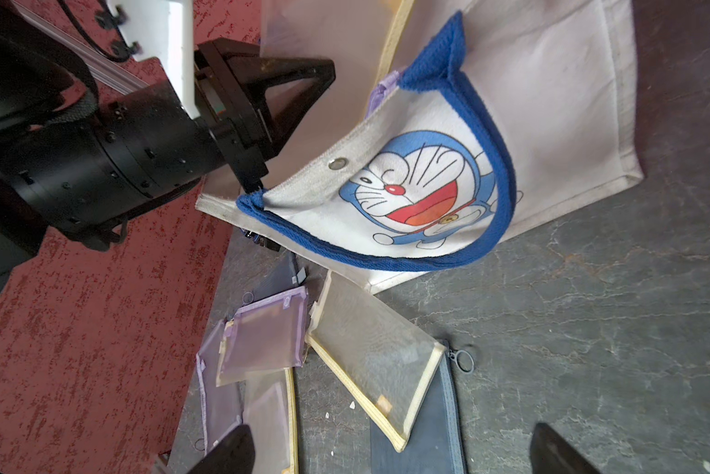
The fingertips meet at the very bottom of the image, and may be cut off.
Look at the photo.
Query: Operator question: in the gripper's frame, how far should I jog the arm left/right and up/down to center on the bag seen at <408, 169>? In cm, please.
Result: 1.4 cm right, 4.8 cm up
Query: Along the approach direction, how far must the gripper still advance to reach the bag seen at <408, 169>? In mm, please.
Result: 172 mm
